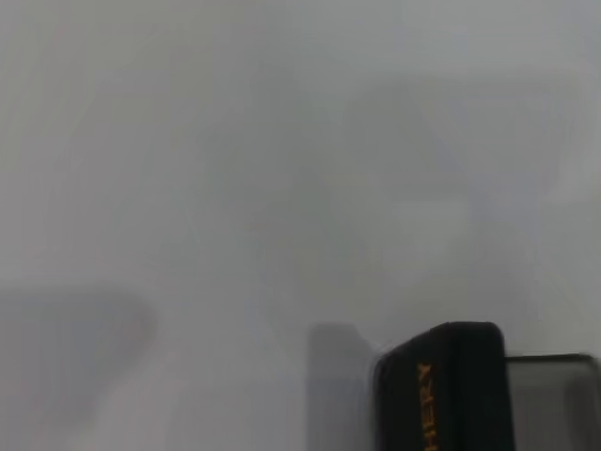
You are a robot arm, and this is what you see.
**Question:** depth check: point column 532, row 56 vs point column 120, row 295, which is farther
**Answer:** point column 532, row 56

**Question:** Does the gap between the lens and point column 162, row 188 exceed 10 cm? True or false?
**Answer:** true

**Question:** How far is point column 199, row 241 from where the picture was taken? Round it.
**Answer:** 28 cm

